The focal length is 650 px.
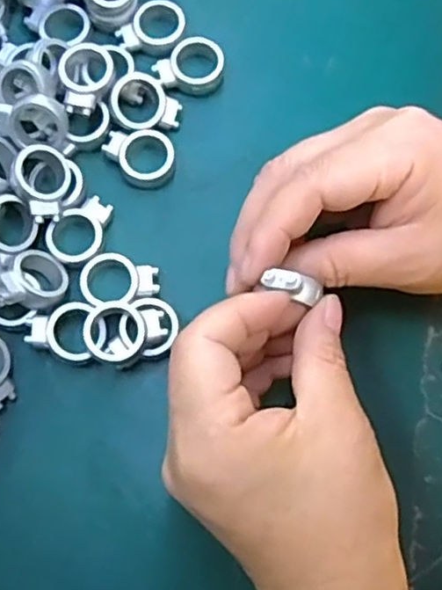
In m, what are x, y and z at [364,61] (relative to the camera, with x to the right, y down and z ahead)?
(0.069, -0.115, 0.332)

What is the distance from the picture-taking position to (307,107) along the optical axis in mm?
323

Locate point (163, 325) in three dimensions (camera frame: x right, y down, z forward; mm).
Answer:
(-25, 13, 274)

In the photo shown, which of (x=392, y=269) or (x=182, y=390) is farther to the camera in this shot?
(x=392, y=269)

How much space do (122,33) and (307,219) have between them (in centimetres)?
15.3

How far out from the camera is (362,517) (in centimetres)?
20.7

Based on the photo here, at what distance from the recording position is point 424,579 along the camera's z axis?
271 millimetres

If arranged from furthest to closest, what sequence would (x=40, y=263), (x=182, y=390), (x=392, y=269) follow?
(x=40, y=263) → (x=392, y=269) → (x=182, y=390)

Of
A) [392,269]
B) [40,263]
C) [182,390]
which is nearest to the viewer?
[182,390]

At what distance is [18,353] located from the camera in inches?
11.00

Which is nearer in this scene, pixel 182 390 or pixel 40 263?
pixel 182 390

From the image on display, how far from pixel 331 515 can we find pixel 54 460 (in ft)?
0.407

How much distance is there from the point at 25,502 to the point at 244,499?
0.112 metres

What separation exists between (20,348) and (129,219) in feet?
0.252

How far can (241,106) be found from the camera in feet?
1.058

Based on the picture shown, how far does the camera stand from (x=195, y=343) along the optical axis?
21.3 centimetres

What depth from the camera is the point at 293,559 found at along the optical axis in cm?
20.4

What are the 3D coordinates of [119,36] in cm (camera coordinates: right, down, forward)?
(-5.2, -12.8, 32.0)

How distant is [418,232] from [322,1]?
16.3 cm

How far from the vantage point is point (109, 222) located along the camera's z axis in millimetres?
297

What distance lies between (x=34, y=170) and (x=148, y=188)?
0.176ft

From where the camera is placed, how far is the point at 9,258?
28.2 centimetres
